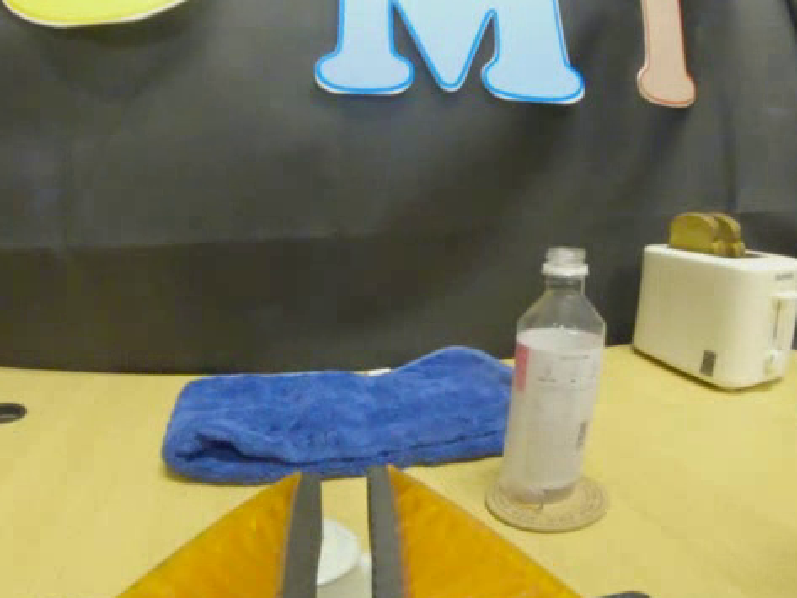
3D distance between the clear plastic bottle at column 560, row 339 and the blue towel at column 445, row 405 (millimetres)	199
